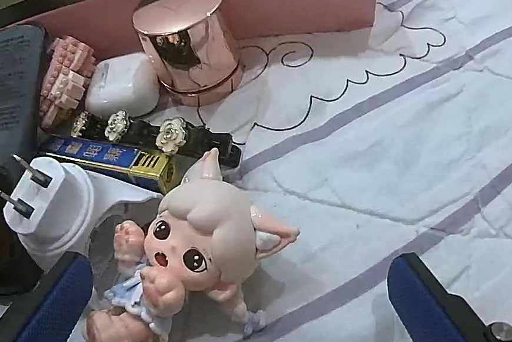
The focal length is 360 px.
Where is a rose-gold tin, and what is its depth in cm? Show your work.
Pixel: (190, 47)
Edges: (147, 55), (229, 32)
Apparent size = √((229 − 147)² + (55 − 32)²) = 85 px
Physical size ≈ 4.0 cm
Depth = focal length × physical size ÷ apparent size = 360 × 4.0 ÷ 85 = 16.9 cm
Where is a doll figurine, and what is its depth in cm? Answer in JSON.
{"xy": [207, 239], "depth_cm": 10.8}
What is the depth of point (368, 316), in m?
0.117
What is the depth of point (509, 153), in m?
0.138
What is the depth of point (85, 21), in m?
0.192
